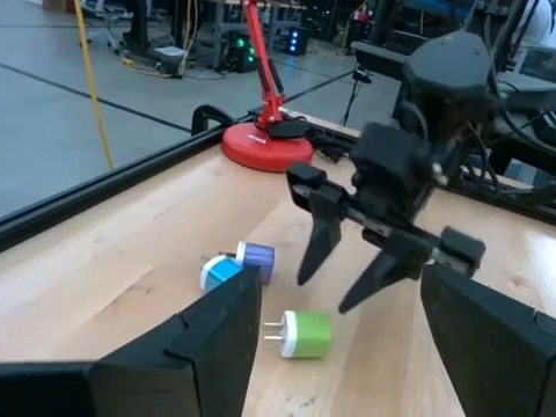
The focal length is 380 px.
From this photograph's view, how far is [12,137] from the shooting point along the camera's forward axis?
2210 millimetres

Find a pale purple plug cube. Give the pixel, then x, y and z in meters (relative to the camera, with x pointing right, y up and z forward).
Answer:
(257, 257), at (-0.018, -0.044, 0.340)

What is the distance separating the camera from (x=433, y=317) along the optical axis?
0.308 ft

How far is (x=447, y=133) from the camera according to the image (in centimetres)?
29.8

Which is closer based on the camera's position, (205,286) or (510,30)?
(205,286)

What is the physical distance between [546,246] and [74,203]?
60.7 centimetres

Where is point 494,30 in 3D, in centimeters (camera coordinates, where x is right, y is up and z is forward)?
(21.1, 17.4, 35.0)

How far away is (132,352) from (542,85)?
4.585 ft

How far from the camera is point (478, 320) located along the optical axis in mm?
73

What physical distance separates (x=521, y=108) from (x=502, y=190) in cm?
51.4

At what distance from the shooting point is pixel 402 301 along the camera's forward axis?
362mm

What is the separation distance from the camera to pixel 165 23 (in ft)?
14.765

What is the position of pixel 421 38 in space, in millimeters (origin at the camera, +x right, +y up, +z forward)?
(399, 473, 1018)

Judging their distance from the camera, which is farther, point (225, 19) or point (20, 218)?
point (225, 19)

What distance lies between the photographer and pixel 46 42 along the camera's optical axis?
4095 mm

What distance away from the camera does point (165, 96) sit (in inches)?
130.81

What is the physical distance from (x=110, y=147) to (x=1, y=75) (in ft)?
4.865

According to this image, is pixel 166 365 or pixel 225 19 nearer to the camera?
pixel 166 365
